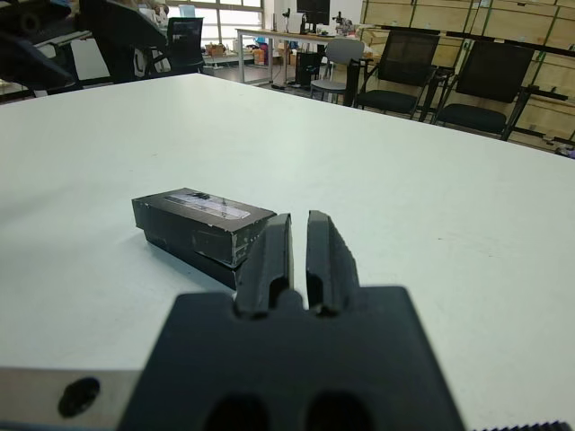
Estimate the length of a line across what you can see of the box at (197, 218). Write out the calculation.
Actual span: about 5.8 cm
Edge pixels: (177, 256), (210, 195)
Apparent span = sqrt((210 - 177)^2 + (256 - 195)^2) = 69 px
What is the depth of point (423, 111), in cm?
209.8
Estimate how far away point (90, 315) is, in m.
0.18
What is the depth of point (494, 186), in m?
0.36
